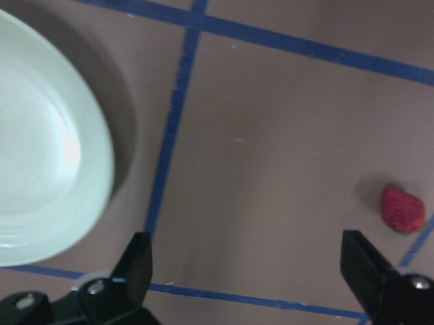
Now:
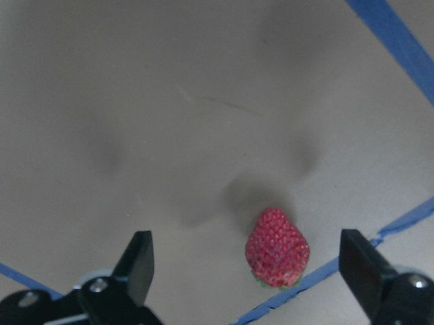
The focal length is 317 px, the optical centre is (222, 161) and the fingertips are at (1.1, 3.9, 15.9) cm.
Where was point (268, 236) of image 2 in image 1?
[395, 205]
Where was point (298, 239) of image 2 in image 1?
[414, 199]
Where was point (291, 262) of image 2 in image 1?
[416, 213]
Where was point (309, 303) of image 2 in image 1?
out of view
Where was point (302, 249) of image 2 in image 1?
[418, 203]
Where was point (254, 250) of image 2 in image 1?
[388, 217]
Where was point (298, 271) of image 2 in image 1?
[422, 216]
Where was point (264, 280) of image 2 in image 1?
[404, 231]
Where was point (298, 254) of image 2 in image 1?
[417, 207]
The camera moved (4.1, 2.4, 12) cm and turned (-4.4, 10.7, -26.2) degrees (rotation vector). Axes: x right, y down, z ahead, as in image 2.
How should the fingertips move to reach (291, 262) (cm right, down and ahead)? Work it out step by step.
In image 1: (416, 213)
Lens distortion: small
Corrected for the turn = (416, 213) rotated by (4.4, -10.7, 26.2) degrees = (309, 246)
Parallax in x = 309 - 291 = 18 px
Pixels from centre = 309 - 222 = 87 px
Depth = (focal length · move right - pixels from centre · move ahead) / parallax = (317 · 4.1 - 87 · 12) / 18 = (1299.7 - 1044) / 18 = 255.7 / 18 = 14.2 cm
Right of the camera = (x - centre x) · depth / focal length = (291 - 222) · 14.2 / 317 = 3.1 cm
Down from the camera = (y - centre y) · depth / focal length = (262 - 161) · 14.2 / 317 = 4.5 cm
From the fingertips = (right, down, depth) - fingertips = (3.1, 4.5, 14.2) - (1.1, 3.9, 15.9) = (2.0, 0.6, -1.7) cm
Is that point where the fingertips would close? maybe
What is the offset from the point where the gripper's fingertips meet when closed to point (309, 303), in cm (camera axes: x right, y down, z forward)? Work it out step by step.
In image 1: out of view, so can't triangulate
Depth by eye ≈ 20.4 cm
Right of the camera = (x - centre x) · depth / focal length = (309 - 222) · 20.4 / 317 = 5.6 cm
Down from the camera = (y - centre y) · depth / focal length = (303 - 161) · 20.4 / 317 = 9.1 cm
From the fingertips = (right, down, depth) - fingertips = (5.6, 9.1, 20.4) - (1.1, 3.9, 15.9) = (4.5, 5.2, 4.5) cm
Is that point where the fingertips would close? no
